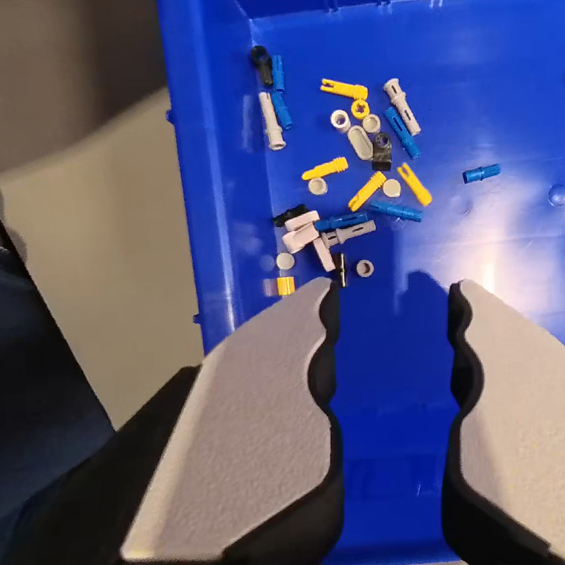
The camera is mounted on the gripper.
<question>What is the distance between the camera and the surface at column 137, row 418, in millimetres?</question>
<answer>88 millimetres</answer>
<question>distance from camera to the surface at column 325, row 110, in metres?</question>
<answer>0.226 metres</answer>
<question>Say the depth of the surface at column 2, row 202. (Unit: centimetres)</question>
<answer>27.2 centimetres</answer>
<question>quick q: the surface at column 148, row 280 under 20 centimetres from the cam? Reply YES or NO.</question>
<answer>NO</answer>
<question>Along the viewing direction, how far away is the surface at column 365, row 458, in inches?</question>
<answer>7.2 inches</answer>
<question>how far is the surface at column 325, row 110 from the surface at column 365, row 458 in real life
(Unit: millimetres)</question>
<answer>153 millimetres</answer>
